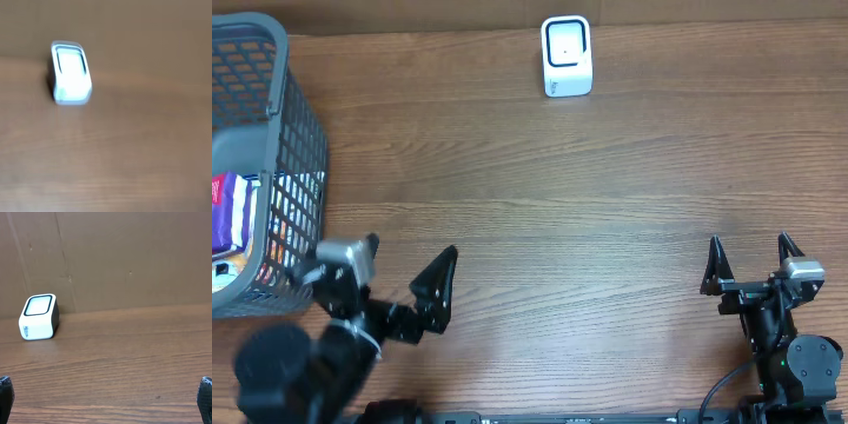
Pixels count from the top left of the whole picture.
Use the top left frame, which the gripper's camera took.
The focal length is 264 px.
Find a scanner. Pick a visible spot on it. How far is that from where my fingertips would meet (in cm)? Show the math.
Where the fingertips would meet: pixel (76, 192), depth: about 9.5 cm
Scanner: pixel (71, 73), depth: about 62.3 cm
Ahead = object depth - fingertip depth = 62.3 - 9.5 = 52.8 cm
Right of the fingertips: about -1.8 cm
Down from the fingertips: about -9.6 cm
Distance = sqrt(ahead^2 + right^2 + down^2) = sqrt(52.8^2 + (-1.8)^2 + (-9.6)^2) = 53.7 cm
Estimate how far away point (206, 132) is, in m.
0.733
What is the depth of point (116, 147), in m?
0.585
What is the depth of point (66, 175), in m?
0.496
